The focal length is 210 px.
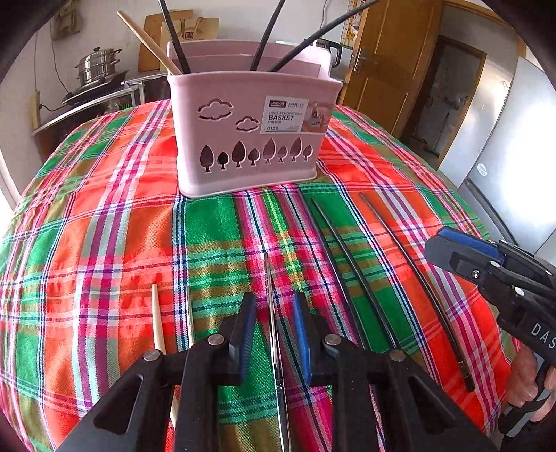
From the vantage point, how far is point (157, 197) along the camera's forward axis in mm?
169

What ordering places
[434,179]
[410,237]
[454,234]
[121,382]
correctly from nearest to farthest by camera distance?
[121,382] → [454,234] → [410,237] → [434,179]

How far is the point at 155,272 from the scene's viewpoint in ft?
0.43

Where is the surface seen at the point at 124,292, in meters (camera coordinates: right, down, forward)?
(-0.102, 0.033, 0.116)

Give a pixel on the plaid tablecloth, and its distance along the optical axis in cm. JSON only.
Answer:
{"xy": [104, 209], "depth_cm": 15.1}

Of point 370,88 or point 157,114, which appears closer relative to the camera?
point 157,114

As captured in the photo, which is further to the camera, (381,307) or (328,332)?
(381,307)

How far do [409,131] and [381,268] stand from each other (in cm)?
343.8

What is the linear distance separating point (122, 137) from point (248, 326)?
35.0cm

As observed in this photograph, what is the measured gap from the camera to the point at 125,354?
0.09 metres

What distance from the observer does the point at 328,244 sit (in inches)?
6.62

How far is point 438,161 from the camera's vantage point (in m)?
2.09

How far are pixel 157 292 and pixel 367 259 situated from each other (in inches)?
6.26

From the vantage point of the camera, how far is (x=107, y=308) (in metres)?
0.11

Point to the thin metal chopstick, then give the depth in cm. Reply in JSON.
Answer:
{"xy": [269, 278], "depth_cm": 14.2}

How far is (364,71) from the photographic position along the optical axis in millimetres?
903

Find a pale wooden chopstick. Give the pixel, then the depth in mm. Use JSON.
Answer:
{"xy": [158, 323], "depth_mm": 110}

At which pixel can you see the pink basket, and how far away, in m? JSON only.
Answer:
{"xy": [243, 139], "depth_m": 0.160}

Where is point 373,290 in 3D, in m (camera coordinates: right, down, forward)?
(0.074, 0.036, 0.147)

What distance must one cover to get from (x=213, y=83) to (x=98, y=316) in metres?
0.17

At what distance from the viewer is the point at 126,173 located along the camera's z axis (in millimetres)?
186
